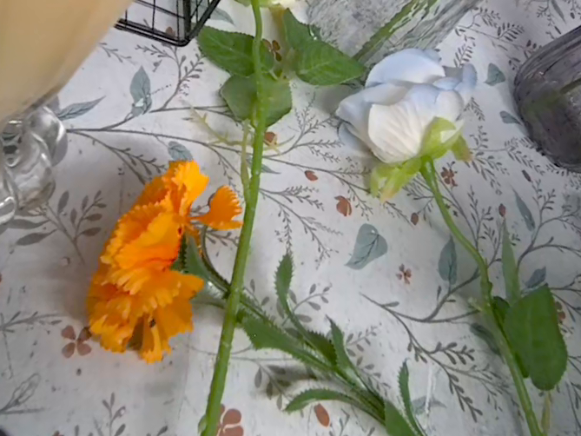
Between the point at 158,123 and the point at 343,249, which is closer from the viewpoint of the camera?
the point at 158,123

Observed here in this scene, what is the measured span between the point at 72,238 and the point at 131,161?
0.146 ft

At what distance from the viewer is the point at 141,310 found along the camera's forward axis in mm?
215

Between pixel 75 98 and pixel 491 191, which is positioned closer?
pixel 75 98

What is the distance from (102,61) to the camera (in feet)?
0.933

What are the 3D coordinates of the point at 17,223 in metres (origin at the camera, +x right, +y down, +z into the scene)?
(-0.110, 0.001, 0.239)

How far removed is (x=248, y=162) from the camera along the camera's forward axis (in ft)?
1.010

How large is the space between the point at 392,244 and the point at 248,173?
9.3 cm

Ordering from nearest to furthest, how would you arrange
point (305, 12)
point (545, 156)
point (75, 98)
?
point (75, 98)
point (305, 12)
point (545, 156)

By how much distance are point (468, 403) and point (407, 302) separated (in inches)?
2.20

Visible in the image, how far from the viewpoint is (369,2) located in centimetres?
33.9

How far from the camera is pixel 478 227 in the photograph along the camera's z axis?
381 mm

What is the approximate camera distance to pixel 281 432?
26.4 cm

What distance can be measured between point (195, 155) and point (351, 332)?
113 mm

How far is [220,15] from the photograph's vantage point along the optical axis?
0.337m

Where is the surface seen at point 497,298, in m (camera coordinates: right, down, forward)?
(0.122, 0.042, 0.353)

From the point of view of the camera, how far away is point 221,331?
0.799 feet

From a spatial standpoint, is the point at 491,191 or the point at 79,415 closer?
the point at 79,415

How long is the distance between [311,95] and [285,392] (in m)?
0.162

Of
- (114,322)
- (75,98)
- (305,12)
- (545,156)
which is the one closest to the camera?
(114,322)

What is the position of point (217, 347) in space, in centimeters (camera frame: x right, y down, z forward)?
(-3.1, 5.0, 26.3)

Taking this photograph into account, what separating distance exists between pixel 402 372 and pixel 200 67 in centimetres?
17.8

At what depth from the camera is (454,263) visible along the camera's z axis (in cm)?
35.7
